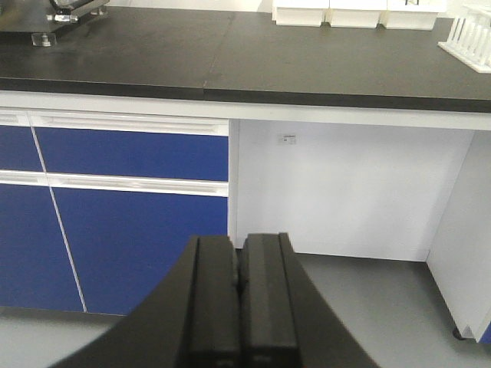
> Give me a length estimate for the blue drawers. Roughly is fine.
~38 cm
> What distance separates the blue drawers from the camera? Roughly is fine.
~78 cm
